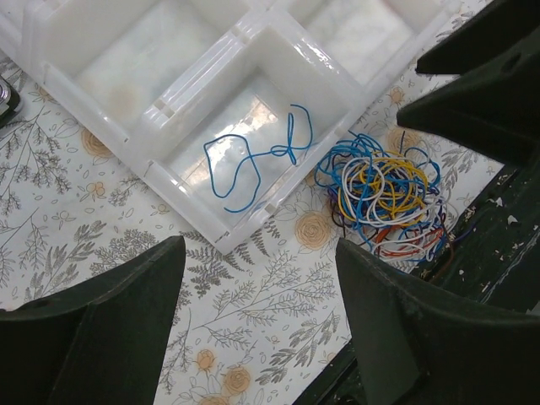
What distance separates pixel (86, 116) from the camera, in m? 0.293
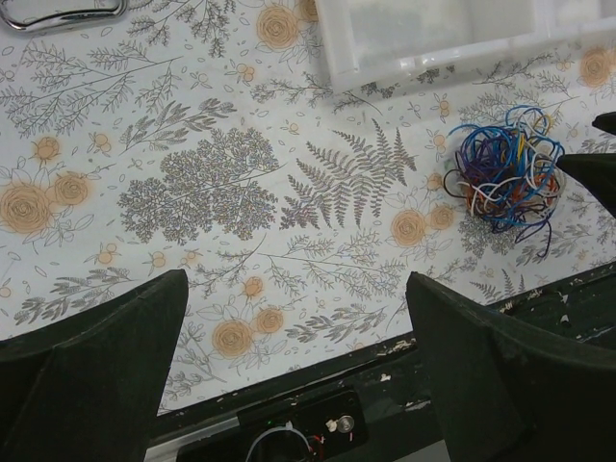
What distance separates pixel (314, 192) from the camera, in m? 0.378
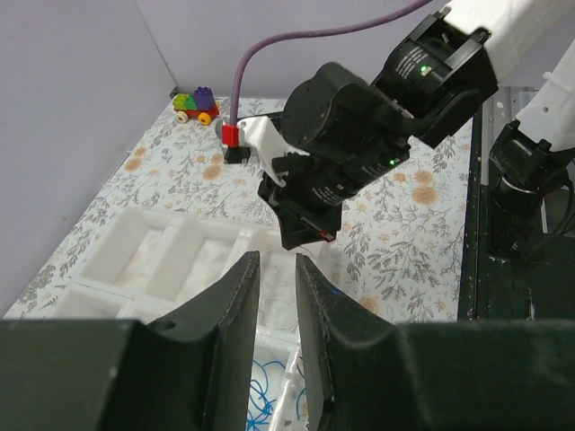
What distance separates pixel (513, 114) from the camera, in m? 0.656
